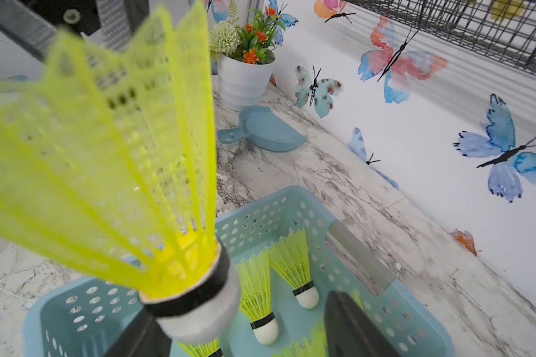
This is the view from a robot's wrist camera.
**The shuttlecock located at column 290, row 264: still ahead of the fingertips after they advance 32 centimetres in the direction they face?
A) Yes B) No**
B

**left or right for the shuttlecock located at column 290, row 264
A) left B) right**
B

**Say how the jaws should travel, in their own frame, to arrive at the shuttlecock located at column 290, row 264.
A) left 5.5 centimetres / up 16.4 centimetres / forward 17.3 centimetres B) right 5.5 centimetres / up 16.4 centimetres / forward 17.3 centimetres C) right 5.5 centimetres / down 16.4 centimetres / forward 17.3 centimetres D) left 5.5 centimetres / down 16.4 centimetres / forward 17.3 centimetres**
C

